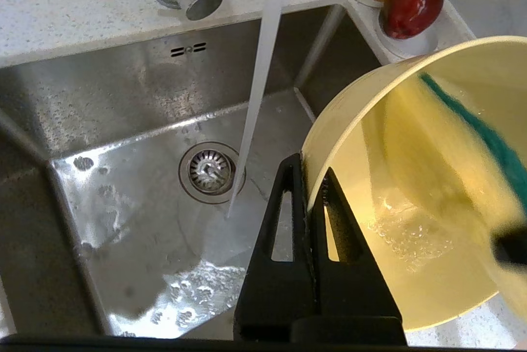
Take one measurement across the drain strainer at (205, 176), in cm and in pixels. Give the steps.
True size: about 11.2 cm
Edge pixels: (202, 202), (211, 142)
Size in pixels = sqrt((211 - 202)^2 + (202 - 142)^2) = 61 px
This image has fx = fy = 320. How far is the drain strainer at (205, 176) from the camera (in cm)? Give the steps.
Distance from the camera = focal length * true size / size in pixels = 320 * 11.2 / 61 = 58.8 cm
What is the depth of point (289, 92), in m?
0.65
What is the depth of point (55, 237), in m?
0.42
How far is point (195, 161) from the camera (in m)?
0.56
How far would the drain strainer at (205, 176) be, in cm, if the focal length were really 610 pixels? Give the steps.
Distance from the camera = focal length * true size / size in pixels = 610 * 11.2 / 61 = 112.0 cm
